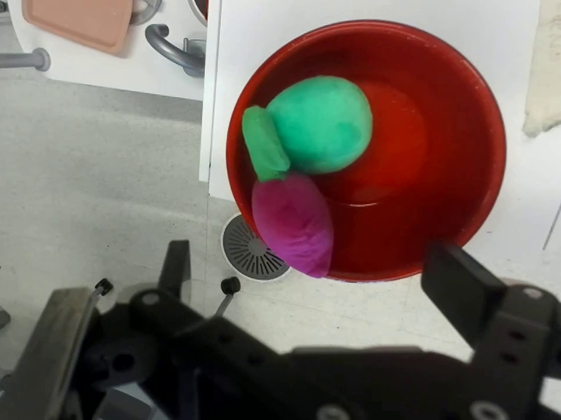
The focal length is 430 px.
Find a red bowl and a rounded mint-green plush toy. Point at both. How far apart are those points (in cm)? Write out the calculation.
Red bowl: at (412, 196), depth: about 29.1 cm
Rounded mint-green plush toy: at (321, 114), depth: about 24.9 cm
Gap in the image plane: about 8.4 cm
Depth gap = 29.1 - 24.9 = 4.2 cm
Distance = sqrt(gap in the image plane^2 + depth gap^2) = sqrt(8.4^2 + 4.2^2) = 9.4 cm
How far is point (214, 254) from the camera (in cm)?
141.5
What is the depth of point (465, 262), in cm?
13.5
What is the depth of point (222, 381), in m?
0.083
